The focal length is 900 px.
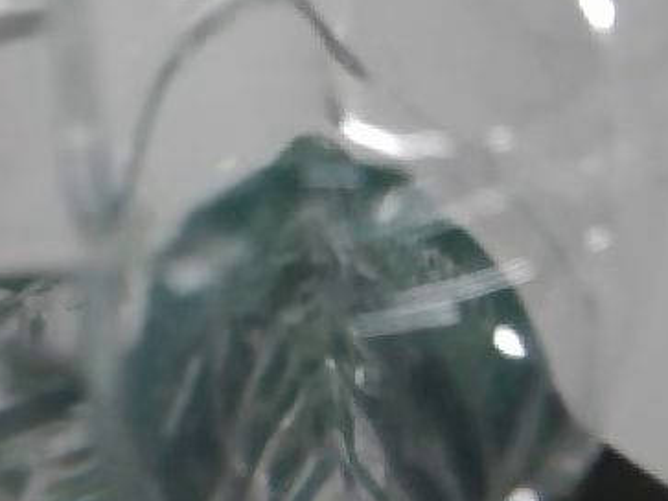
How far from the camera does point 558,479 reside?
0.083 metres

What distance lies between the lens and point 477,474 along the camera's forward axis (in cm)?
9.3

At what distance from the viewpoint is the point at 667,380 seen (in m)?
0.336

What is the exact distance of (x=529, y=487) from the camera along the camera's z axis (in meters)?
0.082

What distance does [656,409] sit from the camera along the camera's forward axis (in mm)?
337

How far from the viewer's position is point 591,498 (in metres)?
0.080
